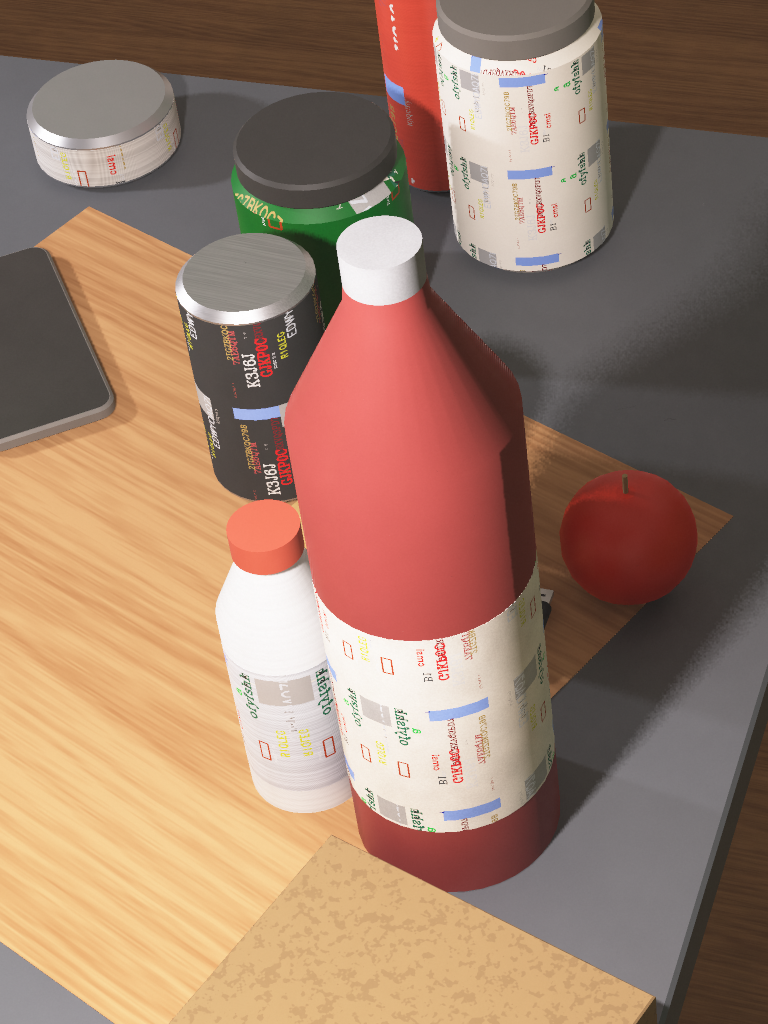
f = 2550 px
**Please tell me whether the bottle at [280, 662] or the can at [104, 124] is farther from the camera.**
The can

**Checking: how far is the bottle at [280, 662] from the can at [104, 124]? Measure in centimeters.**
About 49.8 centimetres

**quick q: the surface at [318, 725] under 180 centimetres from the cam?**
Yes

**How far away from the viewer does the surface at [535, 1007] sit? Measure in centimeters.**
About 99.1 centimetres

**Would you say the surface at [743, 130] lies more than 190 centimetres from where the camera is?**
Yes

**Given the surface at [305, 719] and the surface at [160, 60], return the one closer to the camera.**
The surface at [305, 719]

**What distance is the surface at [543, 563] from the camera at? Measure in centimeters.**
About 119.8 centimetres

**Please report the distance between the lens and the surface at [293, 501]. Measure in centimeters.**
About 124.7 centimetres

